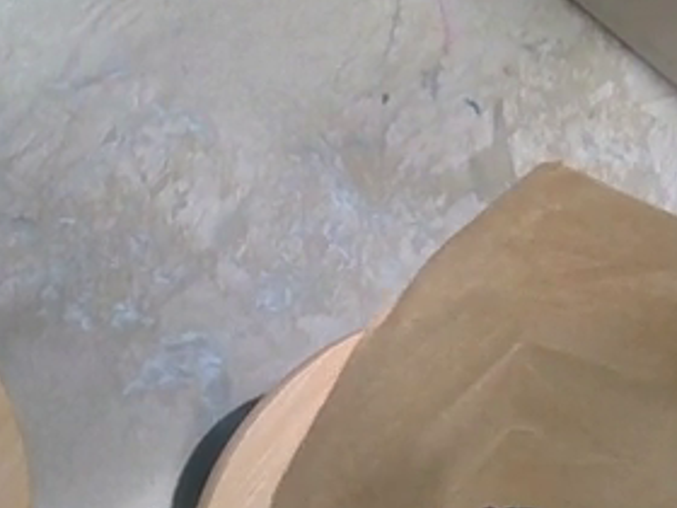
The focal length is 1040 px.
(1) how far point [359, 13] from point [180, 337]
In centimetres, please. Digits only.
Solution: 12.9
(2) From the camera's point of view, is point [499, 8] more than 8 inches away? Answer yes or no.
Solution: Yes.
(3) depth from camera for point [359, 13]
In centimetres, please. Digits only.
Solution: 36.9
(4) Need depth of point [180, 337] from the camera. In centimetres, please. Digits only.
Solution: 33.3
